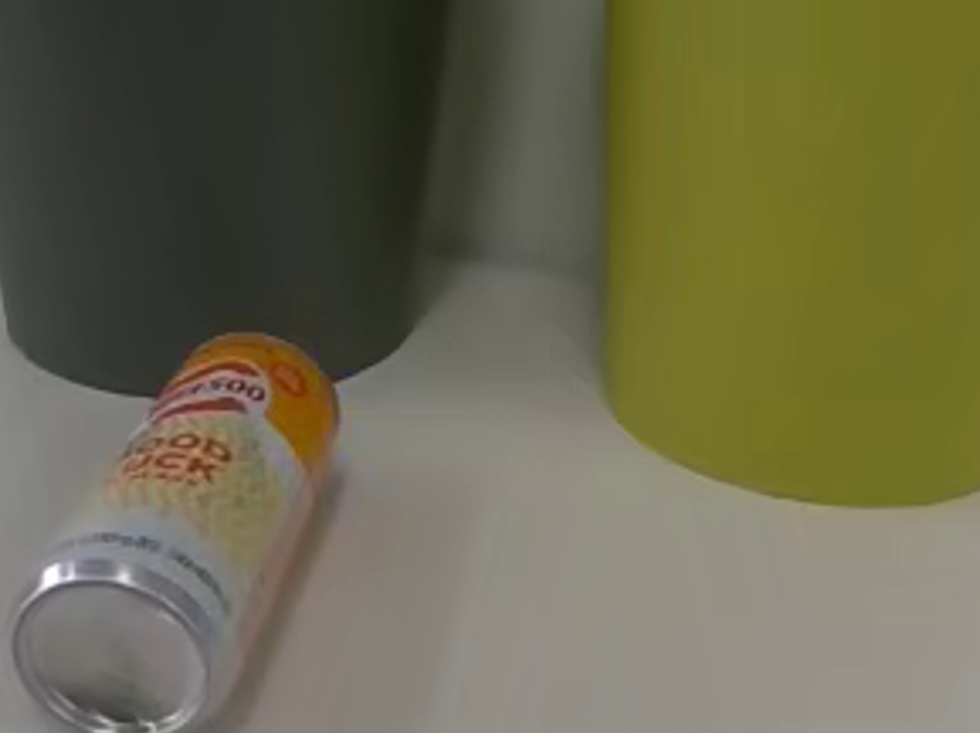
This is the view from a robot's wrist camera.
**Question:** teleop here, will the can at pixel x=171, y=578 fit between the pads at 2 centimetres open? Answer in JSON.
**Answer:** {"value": false}

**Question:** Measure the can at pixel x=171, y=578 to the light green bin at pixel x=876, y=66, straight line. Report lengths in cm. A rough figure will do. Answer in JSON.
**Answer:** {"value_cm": 23}

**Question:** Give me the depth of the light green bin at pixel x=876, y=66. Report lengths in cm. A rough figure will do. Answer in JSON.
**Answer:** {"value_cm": 36}

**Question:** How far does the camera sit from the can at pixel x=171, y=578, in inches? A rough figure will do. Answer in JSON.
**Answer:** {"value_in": 12}

